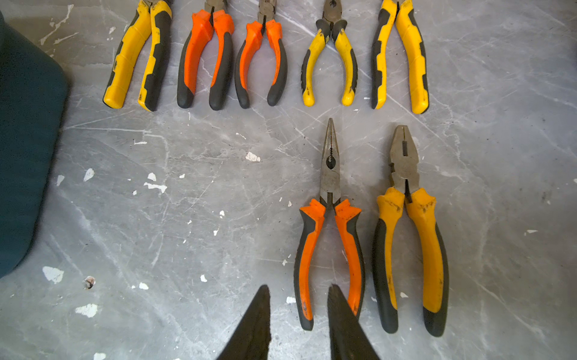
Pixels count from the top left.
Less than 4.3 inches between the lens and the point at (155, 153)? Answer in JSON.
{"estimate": false}
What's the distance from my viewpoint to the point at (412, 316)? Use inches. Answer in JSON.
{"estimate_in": 6.7}
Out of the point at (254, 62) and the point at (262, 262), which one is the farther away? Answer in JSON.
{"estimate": "point at (254, 62)"}
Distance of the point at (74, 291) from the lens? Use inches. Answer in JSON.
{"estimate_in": 7.2}
